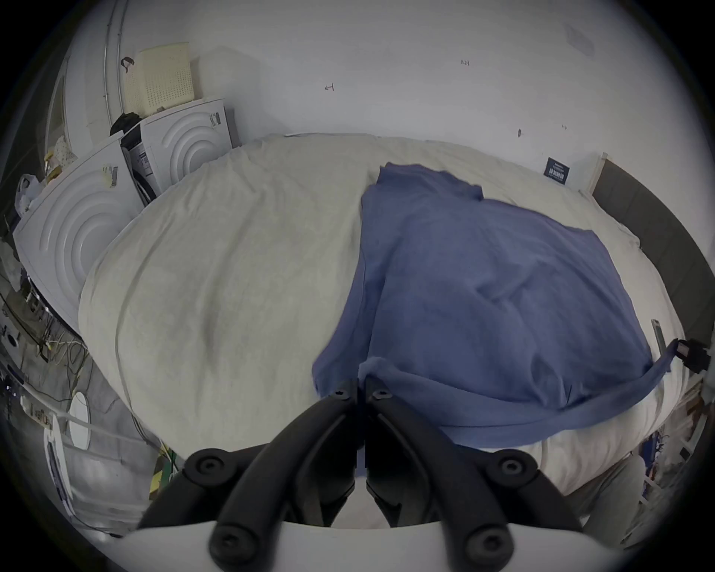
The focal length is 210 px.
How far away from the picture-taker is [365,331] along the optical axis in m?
0.190

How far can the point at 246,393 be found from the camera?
0.160 metres

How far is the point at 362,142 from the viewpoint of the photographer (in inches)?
26.85

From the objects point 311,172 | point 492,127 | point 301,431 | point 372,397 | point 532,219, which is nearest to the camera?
point 301,431

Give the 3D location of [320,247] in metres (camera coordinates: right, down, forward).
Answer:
(-0.050, -0.052, 0.275)

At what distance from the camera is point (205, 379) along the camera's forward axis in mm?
163

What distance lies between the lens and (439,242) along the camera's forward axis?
10.56 inches

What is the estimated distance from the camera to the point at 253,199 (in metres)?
0.375

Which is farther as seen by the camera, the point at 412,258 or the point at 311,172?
the point at 311,172

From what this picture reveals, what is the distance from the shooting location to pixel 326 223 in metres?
0.308

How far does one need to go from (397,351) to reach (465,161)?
72.7cm

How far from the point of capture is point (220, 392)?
15.7 centimetres

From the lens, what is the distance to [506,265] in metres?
0.243

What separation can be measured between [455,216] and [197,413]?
1.403 feet

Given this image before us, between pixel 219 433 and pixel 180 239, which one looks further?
pixel 180 239

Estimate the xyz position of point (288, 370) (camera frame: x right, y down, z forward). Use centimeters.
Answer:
(-6.3, 7.6, 17.5)

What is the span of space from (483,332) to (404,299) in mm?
84

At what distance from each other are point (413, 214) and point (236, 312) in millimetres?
278

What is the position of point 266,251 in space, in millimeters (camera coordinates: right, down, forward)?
(-127, -49, 274)

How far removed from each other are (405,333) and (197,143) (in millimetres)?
1220

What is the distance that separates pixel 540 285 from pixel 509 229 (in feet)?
0.426

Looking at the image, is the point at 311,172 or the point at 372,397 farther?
the point at 311,172

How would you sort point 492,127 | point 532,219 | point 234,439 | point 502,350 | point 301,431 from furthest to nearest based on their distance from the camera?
point 492,127 > point 532,219 > point 502,350 > point 234,439 > point 301,431
